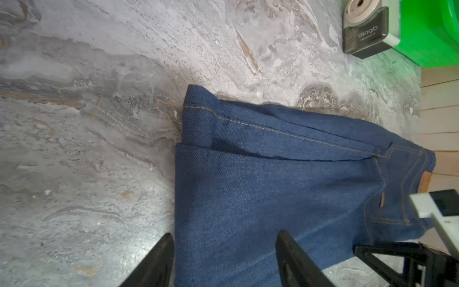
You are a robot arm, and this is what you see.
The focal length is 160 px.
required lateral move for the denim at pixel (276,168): right
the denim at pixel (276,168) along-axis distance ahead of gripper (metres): 0.10
